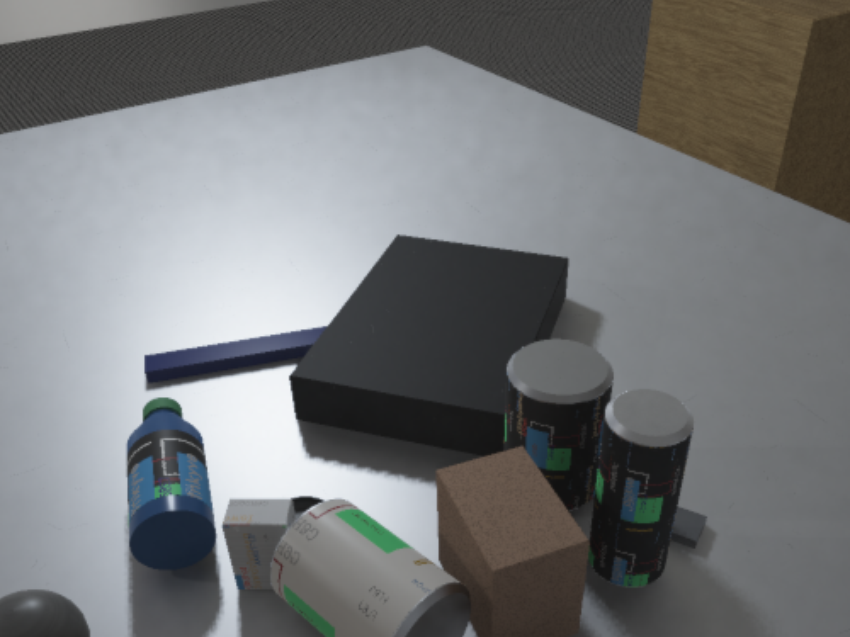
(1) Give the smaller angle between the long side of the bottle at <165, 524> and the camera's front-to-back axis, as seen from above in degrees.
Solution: ~15 deg.
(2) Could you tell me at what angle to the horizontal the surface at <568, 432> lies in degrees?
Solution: ~90 deg.
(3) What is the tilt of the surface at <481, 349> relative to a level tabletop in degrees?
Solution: ~0 deg.
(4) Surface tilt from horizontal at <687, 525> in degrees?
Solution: ~0 deg.
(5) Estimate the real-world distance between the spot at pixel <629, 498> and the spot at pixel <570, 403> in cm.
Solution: ~7.8 centimeters.
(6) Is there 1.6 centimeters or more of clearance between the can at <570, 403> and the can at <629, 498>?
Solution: Yes.
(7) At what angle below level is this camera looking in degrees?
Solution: ~33 deg.
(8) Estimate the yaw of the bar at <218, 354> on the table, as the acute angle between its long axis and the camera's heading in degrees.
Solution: ~77 deg.
